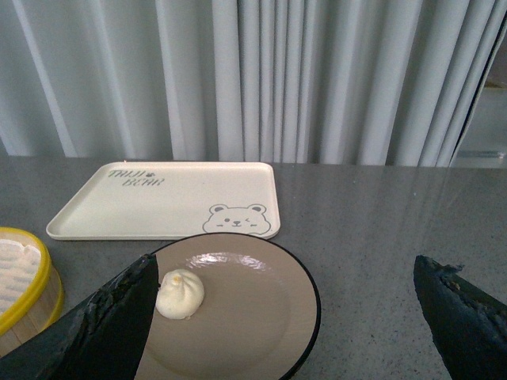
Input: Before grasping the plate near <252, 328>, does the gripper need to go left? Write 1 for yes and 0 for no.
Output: 1
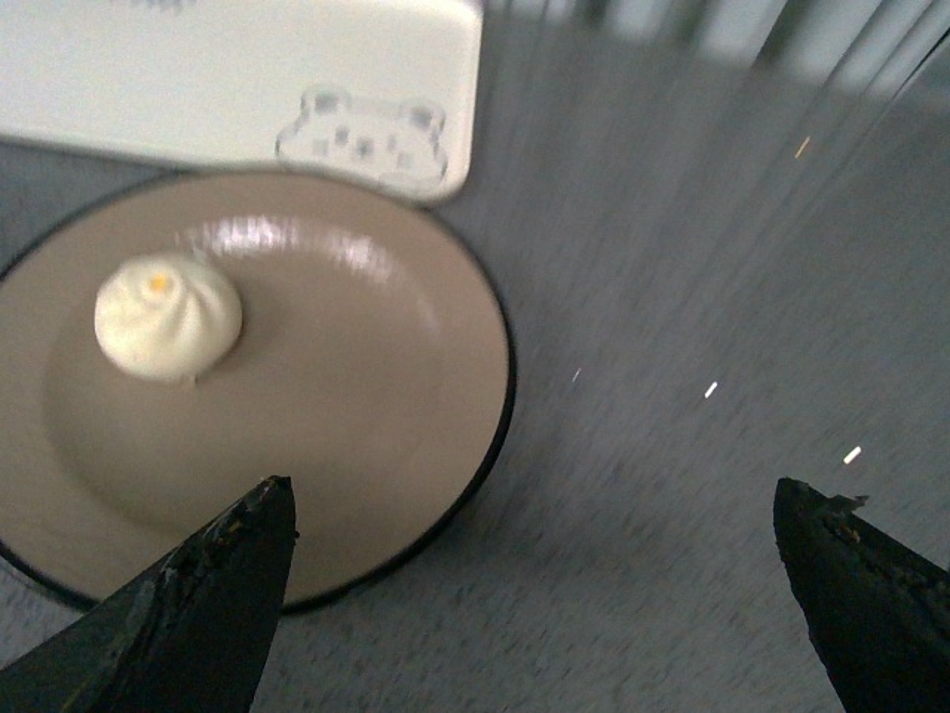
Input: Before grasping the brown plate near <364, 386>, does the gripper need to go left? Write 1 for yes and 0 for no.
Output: 1
